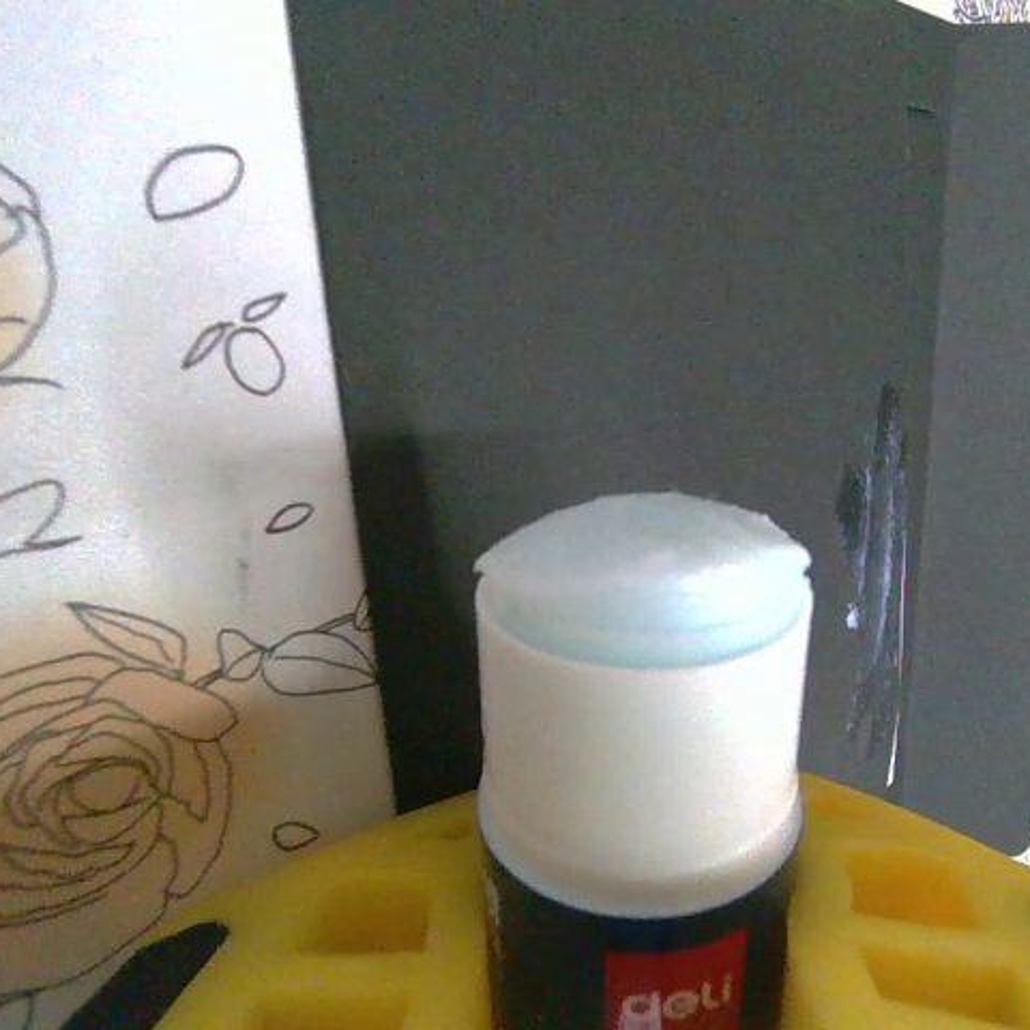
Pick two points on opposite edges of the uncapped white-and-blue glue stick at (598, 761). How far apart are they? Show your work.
Physical size ≈ 2.3 cm
Opposite edges: (483, 761), (797, 761)
Size in the image = 797 - 483 = 314 px
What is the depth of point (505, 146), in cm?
8.4
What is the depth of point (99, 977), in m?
0.066
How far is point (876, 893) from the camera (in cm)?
7.1
